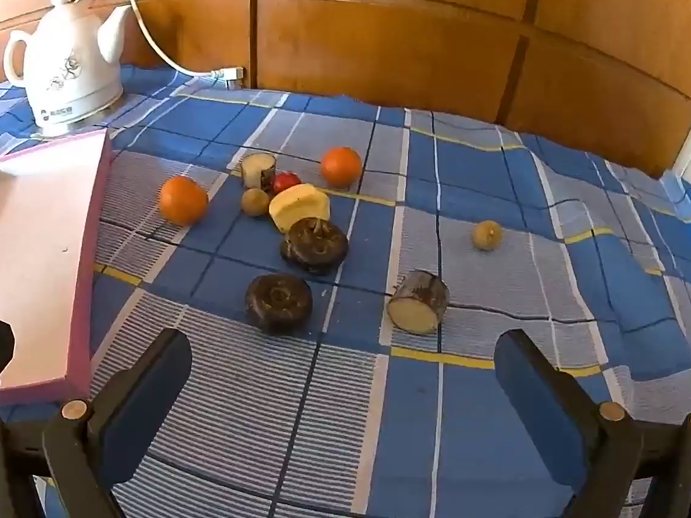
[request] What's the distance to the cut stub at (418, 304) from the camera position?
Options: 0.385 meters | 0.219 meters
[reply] 0.219 meters
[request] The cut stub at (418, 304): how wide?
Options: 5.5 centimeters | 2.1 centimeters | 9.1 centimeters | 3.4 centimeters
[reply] 3.4 centimeters
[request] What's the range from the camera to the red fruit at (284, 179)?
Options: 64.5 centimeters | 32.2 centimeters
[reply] 32.2 centimeters
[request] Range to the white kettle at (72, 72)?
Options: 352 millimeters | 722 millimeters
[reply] 352 millimeters
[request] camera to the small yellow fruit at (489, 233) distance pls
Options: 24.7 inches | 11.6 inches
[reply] 11.6 inches
